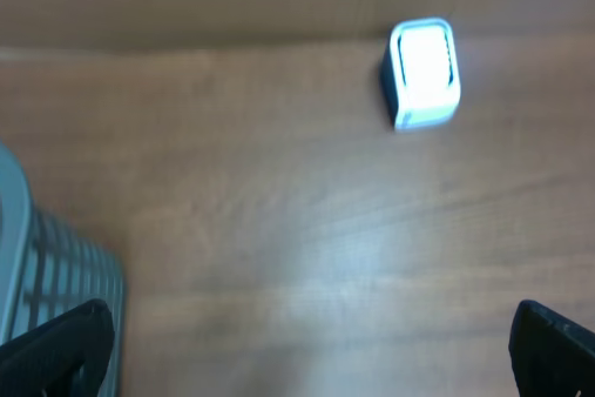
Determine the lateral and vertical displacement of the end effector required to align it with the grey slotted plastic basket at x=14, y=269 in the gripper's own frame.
17.3 centimetres left, 7.2 centimetres down
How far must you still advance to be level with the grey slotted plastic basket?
Roughly 11.0 centimetres
